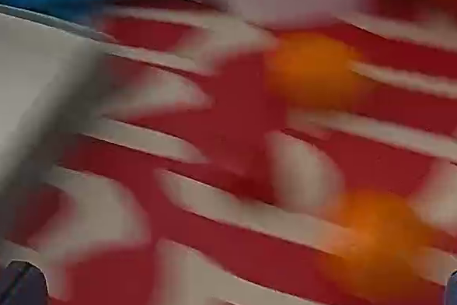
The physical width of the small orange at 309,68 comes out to 39 millimetres.
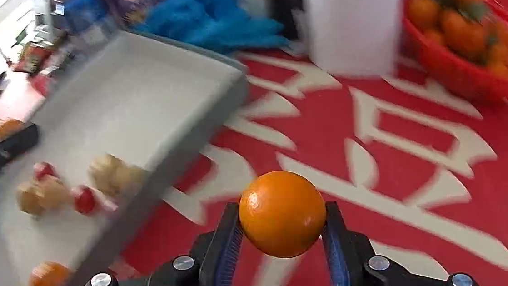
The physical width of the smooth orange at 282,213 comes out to 33 millimetres.
